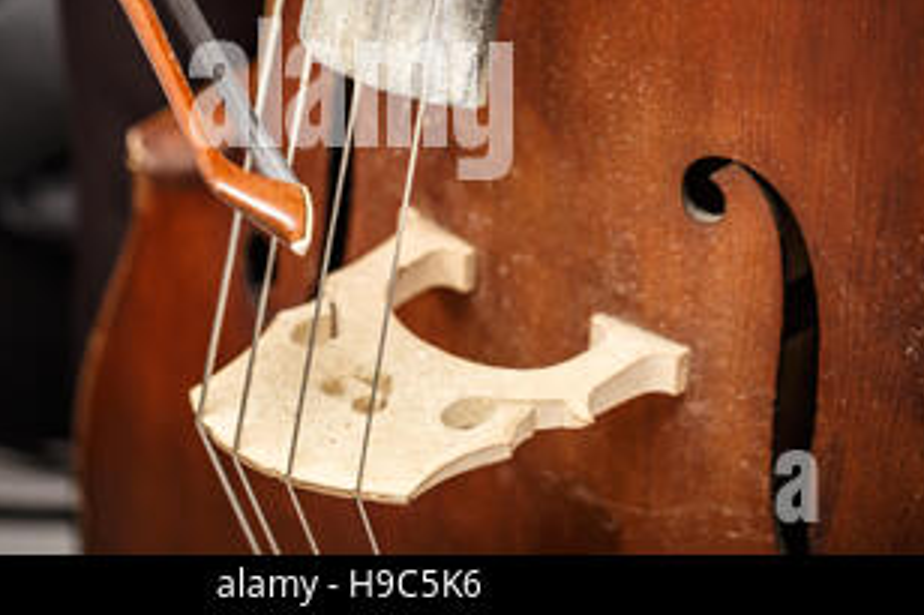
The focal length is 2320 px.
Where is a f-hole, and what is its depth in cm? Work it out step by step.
Location: (793, 328)
Edges: (739, 163), (808, 550)
Span in the image = sqrt((808 - 739)**2 + (550 - 163)**2) = 393 px
Physical span ~ 12.0 cm
Distance from the camera = focal length * physical span / span in the image = 2320 * 12.0 / 393 = 70.8 cm
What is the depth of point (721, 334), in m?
0.718
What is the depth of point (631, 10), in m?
0.709
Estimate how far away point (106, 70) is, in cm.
98.6
